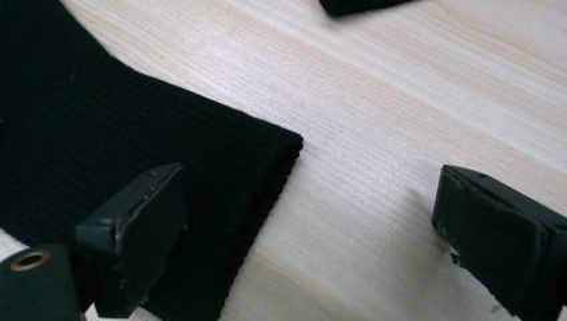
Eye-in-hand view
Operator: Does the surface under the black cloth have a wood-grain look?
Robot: Yes, the surface has a light wood-grain look.
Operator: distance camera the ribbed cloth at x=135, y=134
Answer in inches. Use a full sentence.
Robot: The camera depth at the ribbed cloth at x=135, y=134 is 4.0 inches.
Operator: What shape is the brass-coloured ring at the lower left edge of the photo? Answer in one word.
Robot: Round
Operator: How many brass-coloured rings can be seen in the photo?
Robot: There is one brass-coloured ring.
